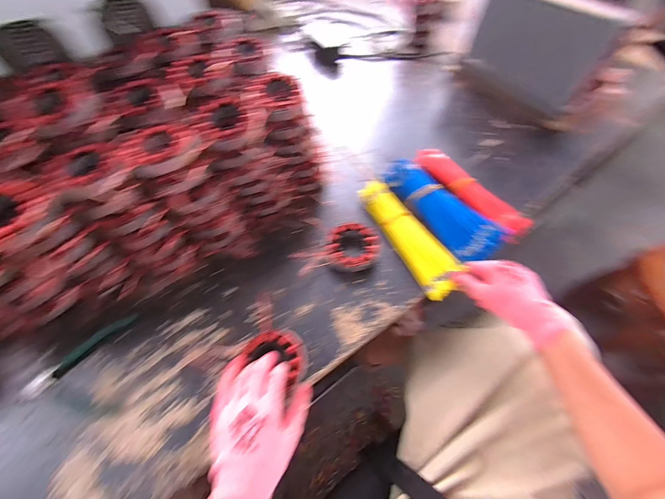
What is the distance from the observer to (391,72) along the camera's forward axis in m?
0.793

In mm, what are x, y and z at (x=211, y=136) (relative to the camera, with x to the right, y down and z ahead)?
(-168, -157, 395)

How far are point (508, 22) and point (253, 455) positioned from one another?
103.5 cm

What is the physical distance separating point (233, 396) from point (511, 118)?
856mm

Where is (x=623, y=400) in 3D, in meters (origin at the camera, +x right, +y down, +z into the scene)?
(0.316, 0.164, 0.311)

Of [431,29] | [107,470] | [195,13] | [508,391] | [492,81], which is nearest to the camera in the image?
[107,470]

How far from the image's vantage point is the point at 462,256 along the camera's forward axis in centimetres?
47.4

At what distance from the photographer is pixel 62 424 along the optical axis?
379 mm

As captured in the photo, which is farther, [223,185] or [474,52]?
[474,52]

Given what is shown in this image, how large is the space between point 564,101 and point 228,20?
0.793m

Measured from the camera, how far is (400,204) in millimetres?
529

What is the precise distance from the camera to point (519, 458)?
395mm

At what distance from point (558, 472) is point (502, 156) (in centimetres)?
56.2

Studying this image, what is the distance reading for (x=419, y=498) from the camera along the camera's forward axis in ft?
1.259

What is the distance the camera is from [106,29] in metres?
0.510

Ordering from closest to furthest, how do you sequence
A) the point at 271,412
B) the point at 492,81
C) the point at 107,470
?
the point at 271,412 → the point at 107,470 → the point at 492,81

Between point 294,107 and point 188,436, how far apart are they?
1.536 feet

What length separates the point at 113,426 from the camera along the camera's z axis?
369 millimetres

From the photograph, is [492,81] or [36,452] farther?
[492,81]

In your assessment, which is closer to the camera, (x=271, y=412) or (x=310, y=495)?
(x=271, y=412)

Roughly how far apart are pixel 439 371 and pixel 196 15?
2.642 feet

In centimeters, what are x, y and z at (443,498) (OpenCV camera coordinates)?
(14.6, 32.6, 37.5)

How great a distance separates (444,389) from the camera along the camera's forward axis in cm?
45.1
